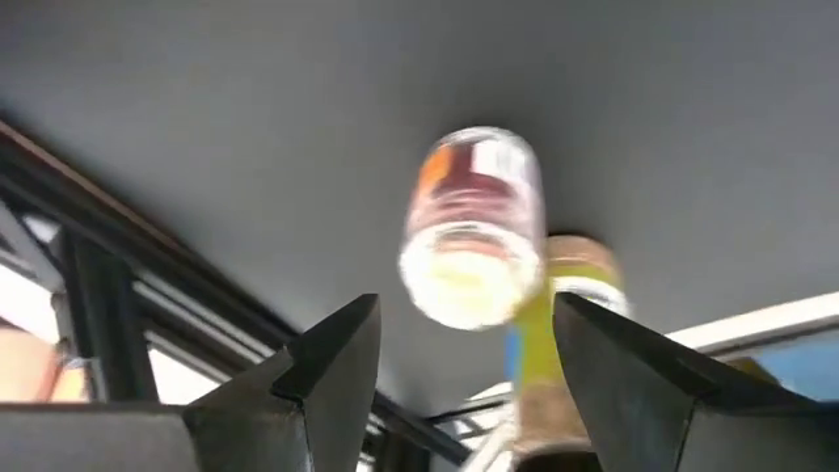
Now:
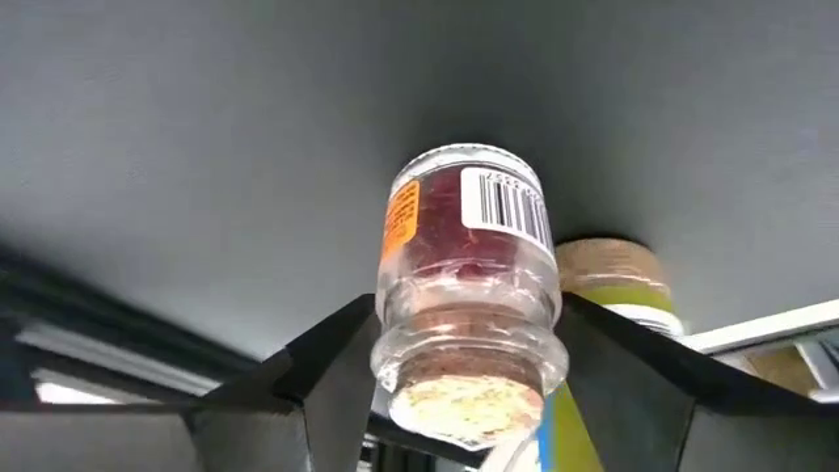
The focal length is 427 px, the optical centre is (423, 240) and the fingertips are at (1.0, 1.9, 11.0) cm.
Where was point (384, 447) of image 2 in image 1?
[388, 436]
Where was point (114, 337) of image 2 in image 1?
[203, 300]
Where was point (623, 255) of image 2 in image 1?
[585, 246]
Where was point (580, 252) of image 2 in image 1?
[554, 242]
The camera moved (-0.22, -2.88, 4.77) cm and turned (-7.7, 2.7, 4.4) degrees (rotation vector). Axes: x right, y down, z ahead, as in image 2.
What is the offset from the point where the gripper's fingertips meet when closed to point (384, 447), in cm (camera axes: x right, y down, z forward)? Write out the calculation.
Same point in image 1: (388, 436)
Lens distortion: small
Without the rotation = (388, 436) rotated by (7.7, -2.7, -4.4) degrees = (382, 374)
Disparity in y = 374 − 447 = -73 px
Pixels from centre = 374 − 240 = 134 px
Depth = (focal length × move down − pixels from centre × move ahead) / disparity = (427 × (-2.88) − 134 × 4.77) / (-73) = (-1229.76 − 639.18) / (-73) = -1868.94 / (-73) = 25.6 cm
Right of the camera ≈ -2.3 cm
Down from the camera ≈ 12.6 cm
Offset = (right, down, depth) − fingertips = (-2.3, 12.6, 25.6) − (1.0, 1.9, 11.0) = (-3.3, 10.7, 14.6) cm
Would closing now pinch that exact spot? no
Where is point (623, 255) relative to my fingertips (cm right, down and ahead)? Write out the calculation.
Same point in image 1: (585, 246)
Lens distortion: small
Without the rotation = (585, 246) rotated by (7.7, -2.7, -4.4) degrees = (561, 177)
Disparity in y = 177 − 255 = -78 px
Pixels from centre = 177 − 240 = -63 px
Depth = (focal length × move down − pixels from centre × move ahead) / disparity = (427 × (-2.88) − (-63) × 4.77) / (-78) = (-1229.76 − (-300.51)) / (-78) = -929.25 / (-78) = 11.9 cm
Right of the camera = (x − centre x) × depth / focal length = (623 − 423) × 11.9 / 427 = 5.6 cm
Down from the camera = (y − centre y) × depth / focal length = (255 − 240) × 11.9 / 427 = 0.4 cm
Offset = (right, down, depth) − fingertips = (5.6, 0.4, 11.9) − (1.0, 1.9, 11.0) = (4.6, -1.5, 0.9) cm
Would closing now pinch that exact spot? maybe
